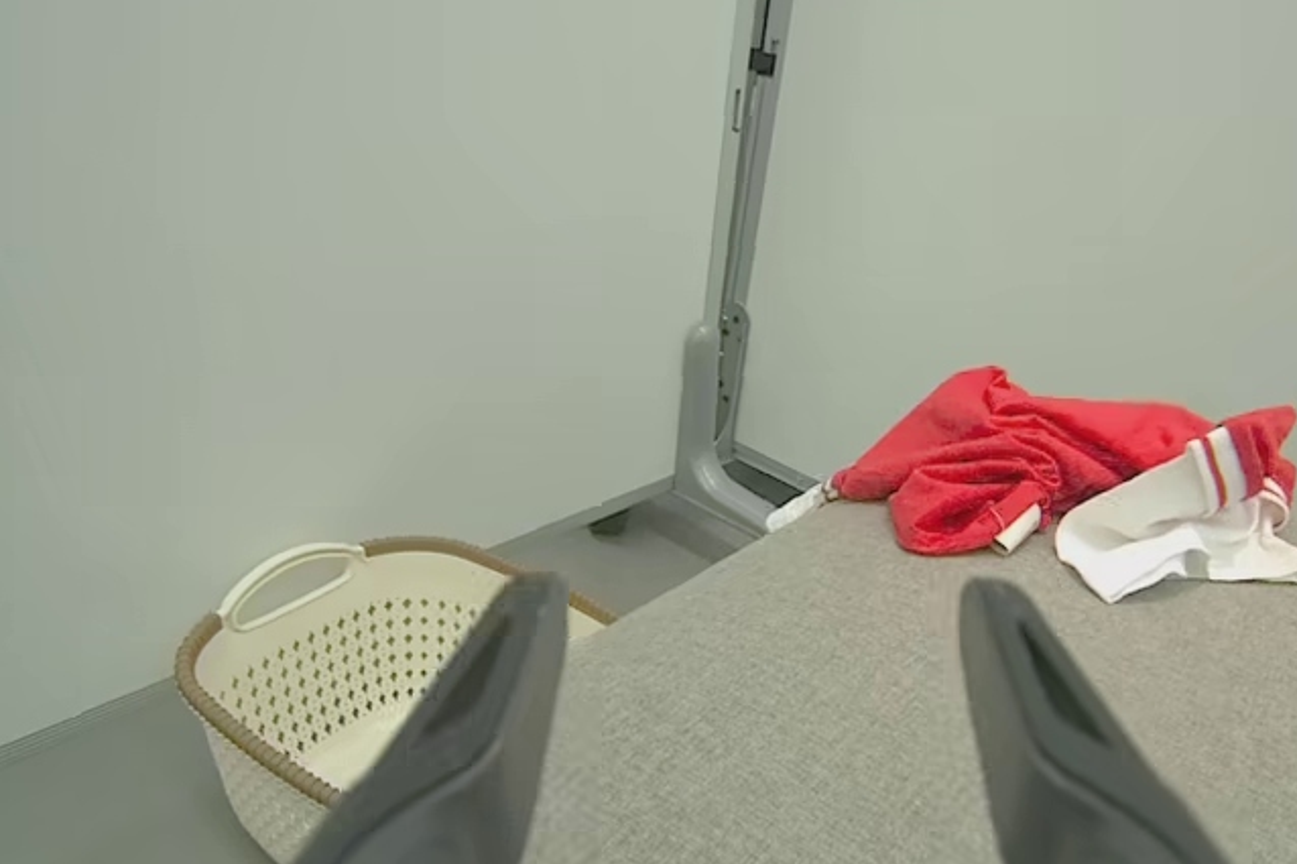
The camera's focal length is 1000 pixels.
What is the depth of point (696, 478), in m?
1.053
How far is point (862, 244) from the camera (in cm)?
97.7
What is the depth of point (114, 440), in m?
0.602
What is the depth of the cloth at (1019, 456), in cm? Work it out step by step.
Physical size ≈ 19.1 cm
Opposite edges: (847, 469), (1285, 437)
Size in pixels = √((1285 - 847)² + (469 - 437)²) = 439 px
Depth = focal length × physical size / size in pixels = 1000 × 19.1 / 439 = 43.5 cm
